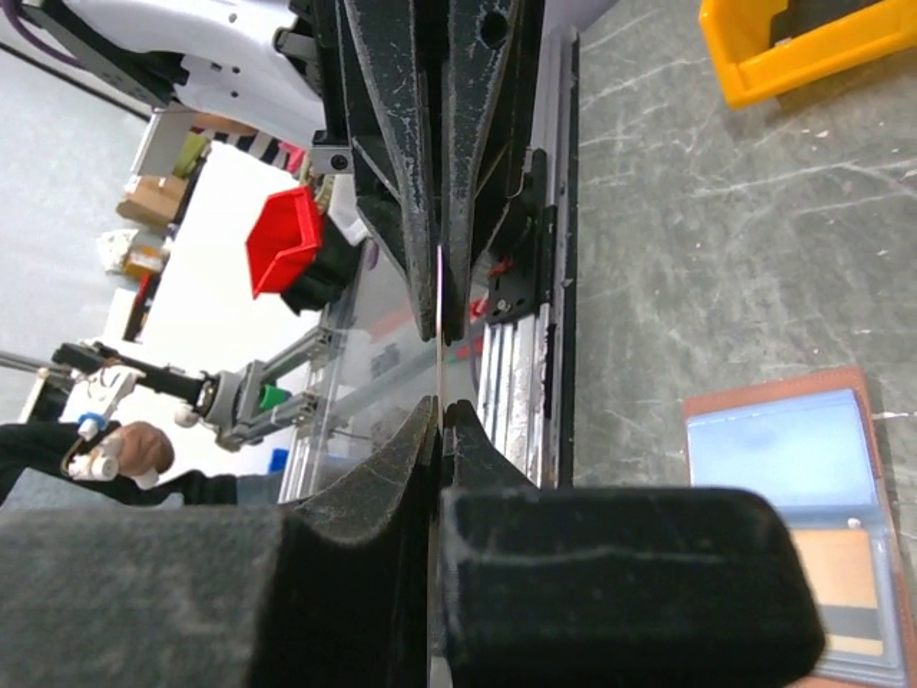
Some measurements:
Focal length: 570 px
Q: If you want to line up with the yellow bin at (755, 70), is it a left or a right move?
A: Confirmed: right.
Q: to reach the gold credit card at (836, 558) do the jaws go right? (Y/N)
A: Y
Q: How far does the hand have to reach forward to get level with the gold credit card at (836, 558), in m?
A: The gold credit card at (836, 558): 0.008 metres.
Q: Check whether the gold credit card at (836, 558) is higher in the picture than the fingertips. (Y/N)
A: N.
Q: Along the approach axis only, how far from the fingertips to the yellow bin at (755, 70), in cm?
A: 29.5 centimetres along the approach axis.
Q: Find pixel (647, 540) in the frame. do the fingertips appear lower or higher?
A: In the frame, the fingertips appear higher than pixel (647, 540).
